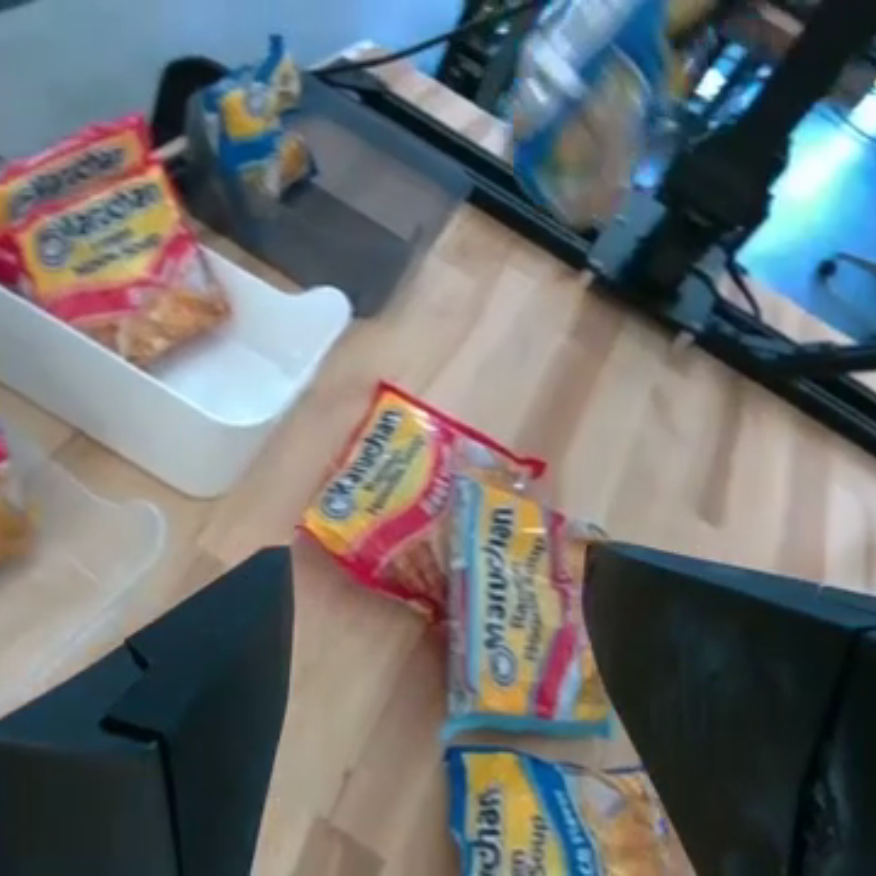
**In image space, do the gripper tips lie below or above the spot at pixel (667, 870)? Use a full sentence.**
The gripper tips appear above the spot at pixel (667, 870) in the photo.

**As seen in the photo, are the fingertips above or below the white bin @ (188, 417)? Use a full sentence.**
The fingertips appear below the white bin @ (188, 417) in the photo.

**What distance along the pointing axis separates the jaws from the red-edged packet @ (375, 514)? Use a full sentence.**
Projected onto the approach axis, the distance from the fingertips to the red-edged packet @ (375, 514) comes to 31.0 cm.

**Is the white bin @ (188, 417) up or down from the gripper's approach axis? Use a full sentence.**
In the tool frame, the vertical direction toward the white bin @ (188, 417) is down.

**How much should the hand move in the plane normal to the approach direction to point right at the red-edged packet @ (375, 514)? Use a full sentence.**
In the end effector's frame, pointing the fingers straight at the red-edged packet @ (375, 514) calls for a shift of 0.6 cm left and 13.4 cm down.

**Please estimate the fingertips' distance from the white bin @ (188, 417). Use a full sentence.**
From the fingertips, the distance to the white bin @ (188, 417) comes to 30.8 cm.

